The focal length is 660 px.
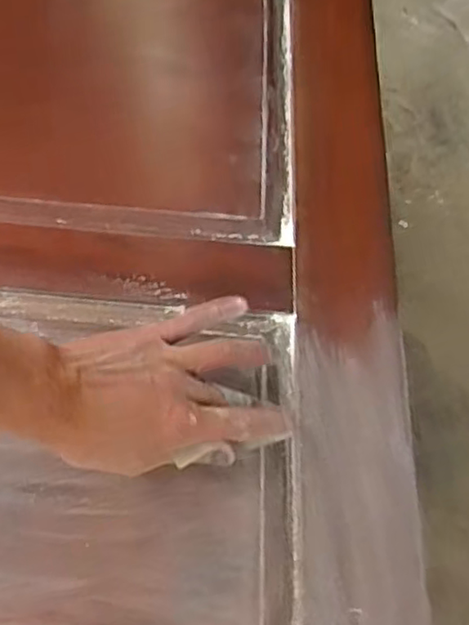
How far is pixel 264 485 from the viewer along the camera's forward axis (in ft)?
1.47

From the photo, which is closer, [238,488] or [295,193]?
[238,488]

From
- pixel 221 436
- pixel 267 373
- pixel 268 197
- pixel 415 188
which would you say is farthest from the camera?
pixel 415 188

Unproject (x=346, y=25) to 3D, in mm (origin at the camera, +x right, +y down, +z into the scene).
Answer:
(101, -266, 631)

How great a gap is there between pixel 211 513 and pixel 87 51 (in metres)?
0.41

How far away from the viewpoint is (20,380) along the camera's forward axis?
33.1 centimetres

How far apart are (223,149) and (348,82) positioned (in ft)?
0.46

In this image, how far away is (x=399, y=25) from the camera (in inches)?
45.88

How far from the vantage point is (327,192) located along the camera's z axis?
21.91 inches

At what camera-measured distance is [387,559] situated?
1.447 ft

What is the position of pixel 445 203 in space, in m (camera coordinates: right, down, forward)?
(0.315, -0.168, 1.063)

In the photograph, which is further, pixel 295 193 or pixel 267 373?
pixel 295 193

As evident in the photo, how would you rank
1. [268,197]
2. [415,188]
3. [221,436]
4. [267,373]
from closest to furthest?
[221,436] → [267,373] → [268,197] → [415,188]

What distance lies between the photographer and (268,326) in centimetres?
49.6

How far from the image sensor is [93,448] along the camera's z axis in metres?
0.38

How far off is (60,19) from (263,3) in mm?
189

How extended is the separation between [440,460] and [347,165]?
0.48 metres

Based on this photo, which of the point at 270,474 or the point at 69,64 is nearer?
the point at 270,474

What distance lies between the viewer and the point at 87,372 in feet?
1.24

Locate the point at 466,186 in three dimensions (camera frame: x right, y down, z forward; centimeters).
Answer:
(35.0, -19.5, 108.0)

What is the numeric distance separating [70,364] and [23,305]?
11.7 centimetres

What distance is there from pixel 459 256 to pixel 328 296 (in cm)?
59.5

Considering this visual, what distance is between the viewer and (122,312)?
18.95 inches
